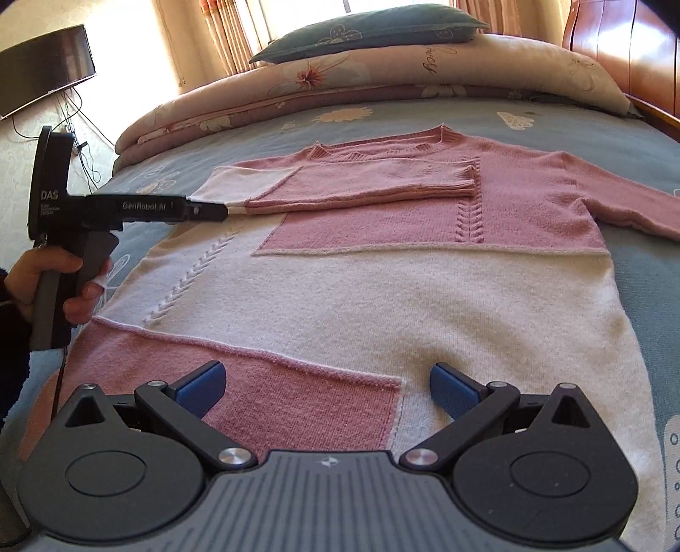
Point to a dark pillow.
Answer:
[374, 30]

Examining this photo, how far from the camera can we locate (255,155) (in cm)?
52.7

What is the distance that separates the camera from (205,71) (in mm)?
2144

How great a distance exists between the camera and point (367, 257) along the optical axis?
222mm

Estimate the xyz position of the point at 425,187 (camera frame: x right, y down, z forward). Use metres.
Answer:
(0.086, -0.095, 0.269)

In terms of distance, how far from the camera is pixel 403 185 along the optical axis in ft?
0.899

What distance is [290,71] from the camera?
29.24 inches

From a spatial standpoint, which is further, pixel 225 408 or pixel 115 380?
pixel 115 380

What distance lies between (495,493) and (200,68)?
3124 mm

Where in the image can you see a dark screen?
(46, 63)

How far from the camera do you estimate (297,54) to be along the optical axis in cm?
76.2

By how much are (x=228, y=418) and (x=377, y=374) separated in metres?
0.079

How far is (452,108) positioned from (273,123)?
18.48 inches

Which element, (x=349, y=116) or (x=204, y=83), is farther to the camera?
(x=204, y=83)

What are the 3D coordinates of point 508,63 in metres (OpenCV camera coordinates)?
(0.450, -0.578, 0.544)

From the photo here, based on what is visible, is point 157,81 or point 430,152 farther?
point 157,81

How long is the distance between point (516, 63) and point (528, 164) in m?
0.558

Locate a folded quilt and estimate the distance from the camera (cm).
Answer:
[382,85], 70.7 cm

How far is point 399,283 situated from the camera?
7.66 inches

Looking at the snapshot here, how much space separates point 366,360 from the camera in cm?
15.9
